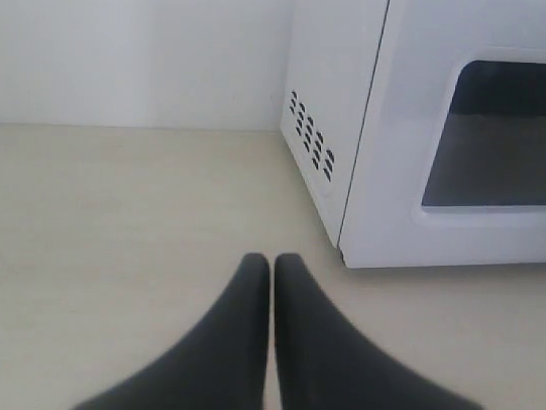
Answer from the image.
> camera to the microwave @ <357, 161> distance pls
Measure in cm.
about 38.6 cm
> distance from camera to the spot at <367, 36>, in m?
about 0.361 m
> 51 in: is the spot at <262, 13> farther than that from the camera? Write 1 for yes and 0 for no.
0
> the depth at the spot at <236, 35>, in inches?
about 22.9 in
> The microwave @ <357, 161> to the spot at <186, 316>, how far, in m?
about 0.176 m
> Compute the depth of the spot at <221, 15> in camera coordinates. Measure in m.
about 0.566 m
